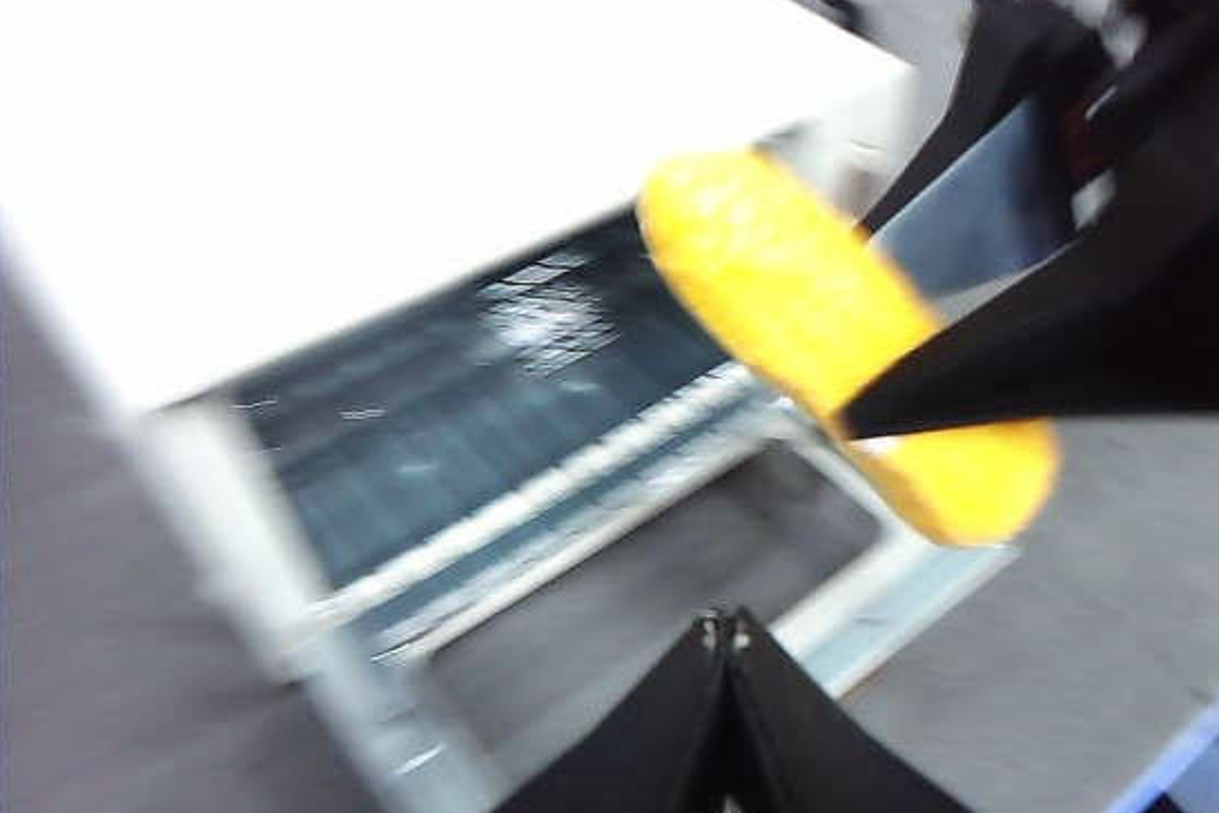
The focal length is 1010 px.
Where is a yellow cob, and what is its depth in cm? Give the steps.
Position in the image: (832, 335)
Opposite edges: (662, 165), (1031, 520)
Apparent span = sqrt((1031 - 662)^2 + (520 - 165)^2) = 512 px
True span ≈ 10.6 cm
Distance from the camera = focal length * true span / apparent span = 1010 * 10.6 / 512 = 20.9 cm
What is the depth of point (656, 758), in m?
0.090
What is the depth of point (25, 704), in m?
0.459
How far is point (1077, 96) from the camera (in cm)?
22.2
